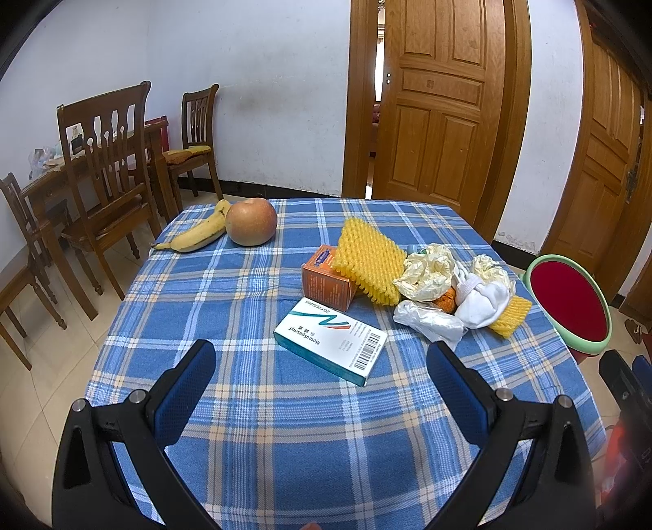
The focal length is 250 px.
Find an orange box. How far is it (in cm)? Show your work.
Pixel: (326, 278)
Opposite edges: (303, 264), (356, 287)
Span in pixels = √((356 - 303)² + (287 - 264)²) = 58 px
Real span ≈ 5.6 cm
Distance from the camera = focal length · real span / span in pixels = 250 · 5.6 / 58 = 24.1 cm
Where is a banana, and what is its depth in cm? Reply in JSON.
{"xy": [195, 235], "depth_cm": 32.2}
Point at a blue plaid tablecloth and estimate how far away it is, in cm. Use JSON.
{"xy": [253, 431], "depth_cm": 15.6}
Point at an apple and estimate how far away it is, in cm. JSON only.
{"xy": [251, 221], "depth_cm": 31.0}
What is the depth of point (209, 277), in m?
0.291
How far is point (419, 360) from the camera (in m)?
0.210
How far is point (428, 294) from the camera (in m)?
0.215
